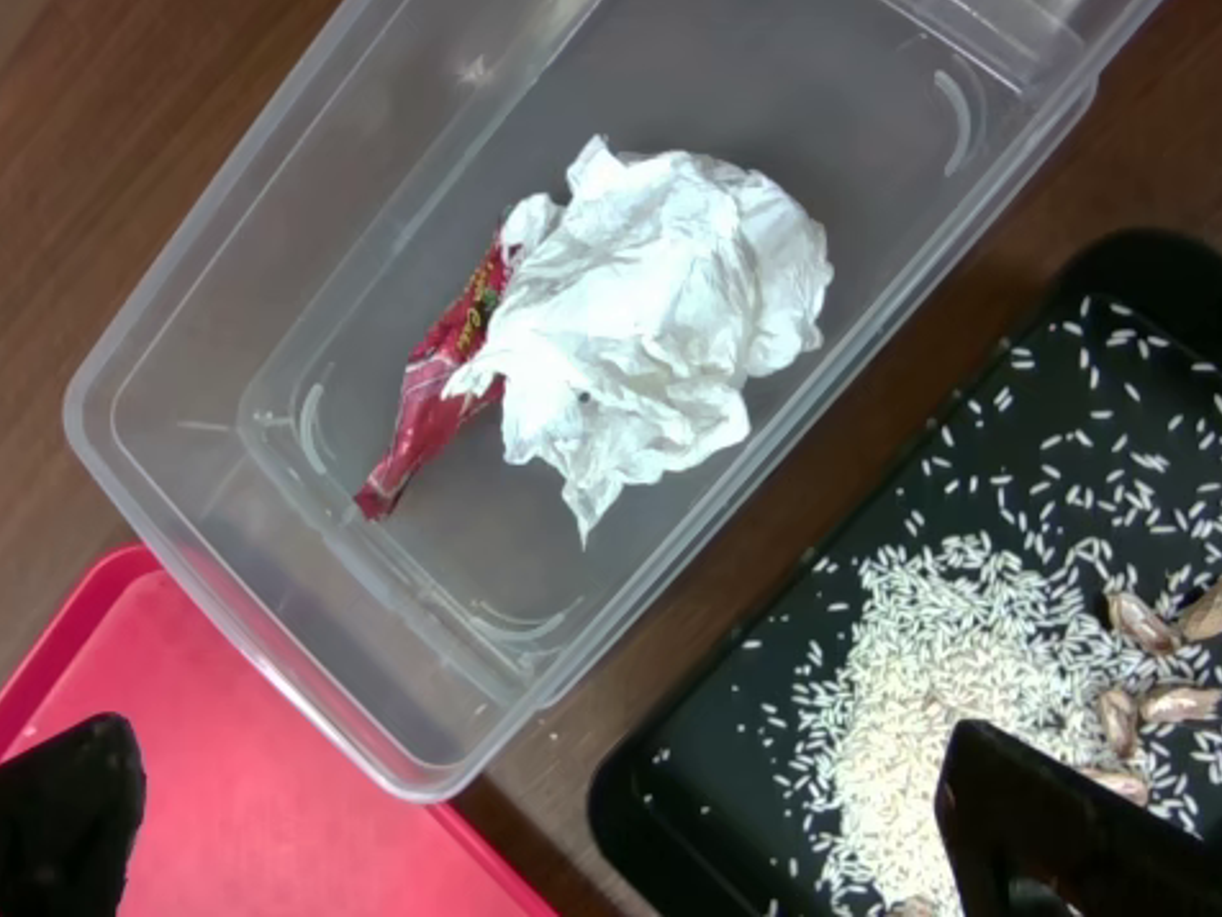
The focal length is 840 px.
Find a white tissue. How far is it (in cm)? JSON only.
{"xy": [663, 296], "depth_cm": 29.2}
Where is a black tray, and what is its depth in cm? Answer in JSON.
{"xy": [697, 836], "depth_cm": 31.3}
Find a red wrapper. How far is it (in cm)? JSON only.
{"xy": [435, 414], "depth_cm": 32.9}
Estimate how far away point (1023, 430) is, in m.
0.293
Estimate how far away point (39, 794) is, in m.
0.076
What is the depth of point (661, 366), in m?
0.296
